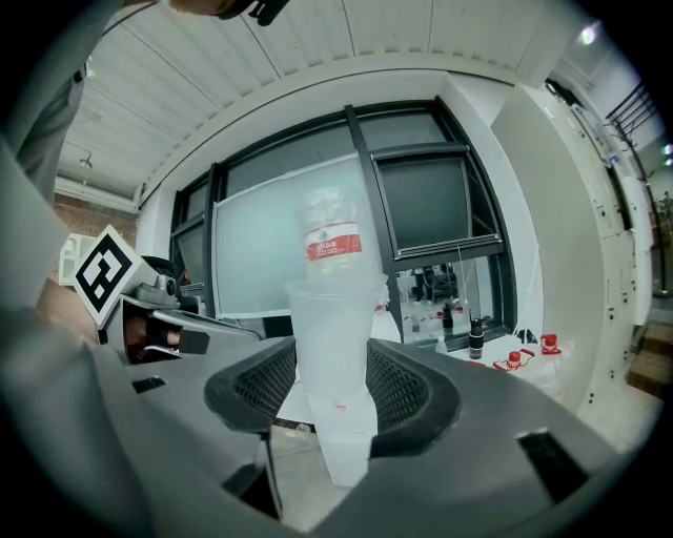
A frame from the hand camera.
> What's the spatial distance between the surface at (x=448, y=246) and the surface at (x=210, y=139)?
Looks like 246 centimeters.
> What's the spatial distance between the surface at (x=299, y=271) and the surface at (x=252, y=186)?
Looks like 103 centimeters.
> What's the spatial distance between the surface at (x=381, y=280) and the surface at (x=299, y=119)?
Looks like 175 centimeters.
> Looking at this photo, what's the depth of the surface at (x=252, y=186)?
Looks like 141 centimeters.
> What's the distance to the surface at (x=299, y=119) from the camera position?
It's roughly 125 centimeters from the lens.
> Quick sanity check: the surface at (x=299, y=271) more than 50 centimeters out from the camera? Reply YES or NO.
YES
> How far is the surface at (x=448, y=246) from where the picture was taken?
About 92 centimeters from the camera.
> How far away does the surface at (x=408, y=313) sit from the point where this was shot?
I'd say 127 centimeters.
